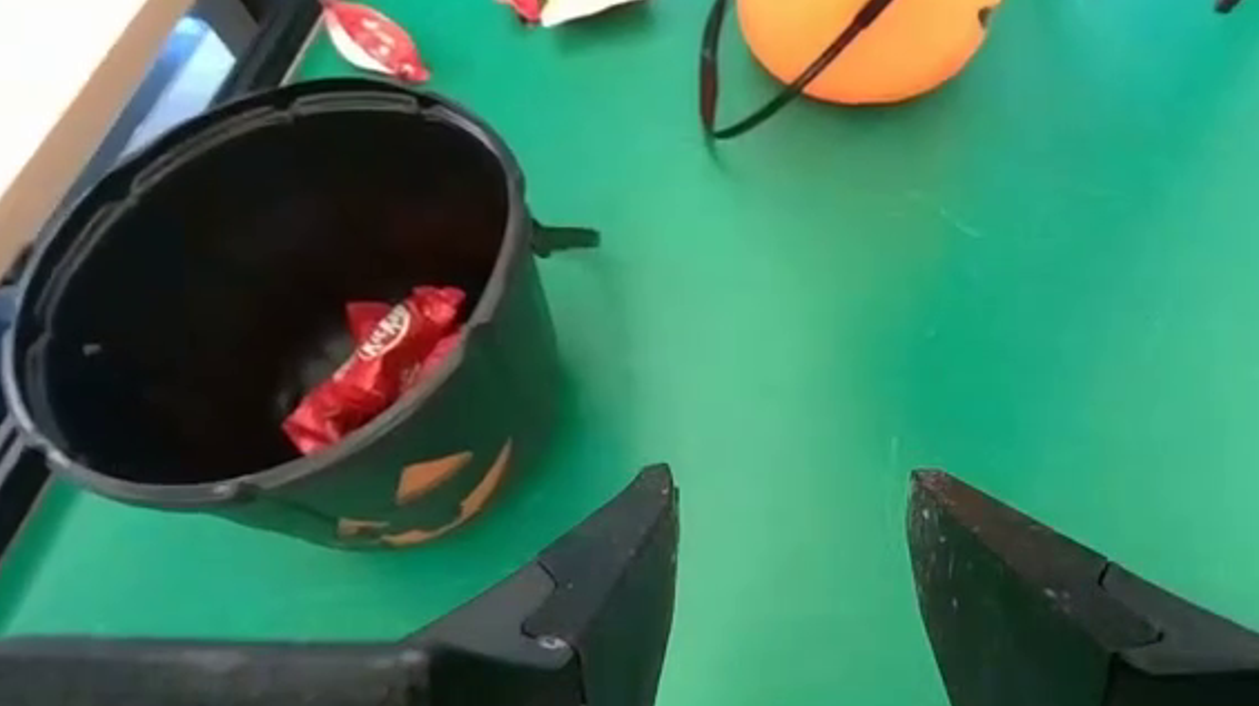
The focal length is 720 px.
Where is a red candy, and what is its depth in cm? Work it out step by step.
Location: (408, 332)
Edges: (284, 428), (447, 287)
Size in the image = √((447 - 284)² + (428 - 287)²) = 216 px
Actual size ≈ 10.3 cm
Distance from the camera = focal length × actual size / size in the image = 720 × 10.3 / 216 = 34.3 cm
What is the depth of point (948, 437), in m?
0.34
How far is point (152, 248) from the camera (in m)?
0.29
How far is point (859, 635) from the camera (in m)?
0.31
